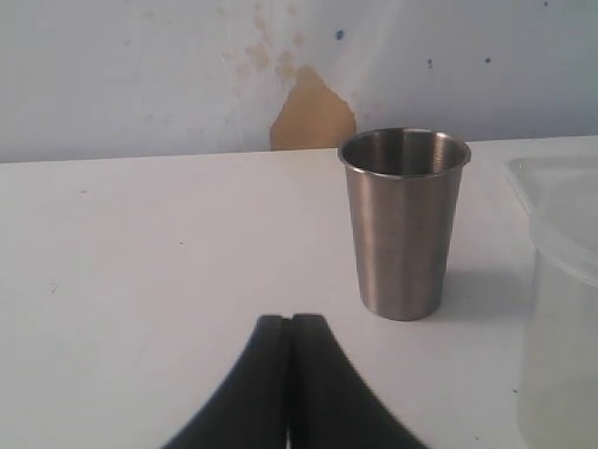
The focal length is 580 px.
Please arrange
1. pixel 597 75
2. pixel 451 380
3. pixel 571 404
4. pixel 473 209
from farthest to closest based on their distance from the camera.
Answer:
1. pixel 597 75
2. pixel 473 209
3. pixel 451 380
4. pixel 571 404

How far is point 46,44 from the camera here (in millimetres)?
682

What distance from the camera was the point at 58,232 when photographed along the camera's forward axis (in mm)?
564

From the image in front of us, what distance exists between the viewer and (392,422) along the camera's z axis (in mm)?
79

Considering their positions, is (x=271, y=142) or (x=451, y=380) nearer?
(x=451, y=380)

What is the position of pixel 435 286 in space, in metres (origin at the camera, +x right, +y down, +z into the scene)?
(0.097, 0.043, 0.421)

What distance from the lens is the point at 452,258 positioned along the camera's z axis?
0.498 m

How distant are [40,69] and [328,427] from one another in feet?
2.389

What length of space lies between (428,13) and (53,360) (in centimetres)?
54.4

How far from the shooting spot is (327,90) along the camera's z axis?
0.722m

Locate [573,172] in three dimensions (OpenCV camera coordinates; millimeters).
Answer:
(293, -56, 634)

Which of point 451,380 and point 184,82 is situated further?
point 184,82

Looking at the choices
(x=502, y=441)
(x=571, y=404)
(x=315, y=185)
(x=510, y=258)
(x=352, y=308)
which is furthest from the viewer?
(x=315, y=185)

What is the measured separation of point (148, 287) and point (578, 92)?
1.896 ft

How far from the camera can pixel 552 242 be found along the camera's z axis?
0.789ft

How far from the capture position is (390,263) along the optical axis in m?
0.401

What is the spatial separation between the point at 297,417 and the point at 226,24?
25.41 inches

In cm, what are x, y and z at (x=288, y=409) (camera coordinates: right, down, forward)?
(-0.2, 3.1, 9.9)

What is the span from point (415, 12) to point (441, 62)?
0.070m

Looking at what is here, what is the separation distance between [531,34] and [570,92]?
0.094 meters

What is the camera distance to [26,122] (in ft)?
2.390

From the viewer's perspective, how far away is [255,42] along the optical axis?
690mm

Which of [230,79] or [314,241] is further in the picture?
[230,79]
